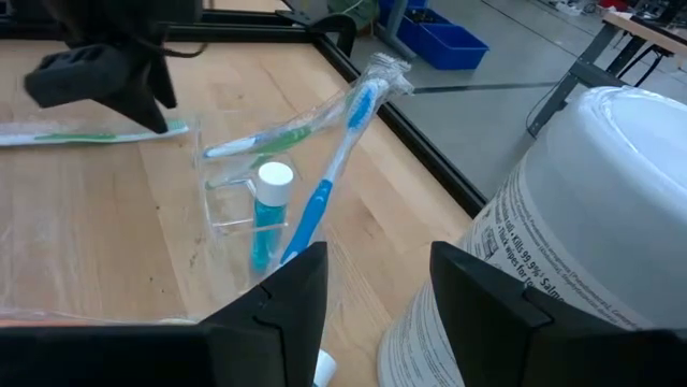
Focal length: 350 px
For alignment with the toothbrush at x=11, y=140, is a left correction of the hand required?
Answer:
Yes.
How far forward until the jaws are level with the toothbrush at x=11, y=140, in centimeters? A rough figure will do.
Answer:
20 centimeters.
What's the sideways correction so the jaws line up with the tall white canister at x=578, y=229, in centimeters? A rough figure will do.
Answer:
Right by 6 centimeters.
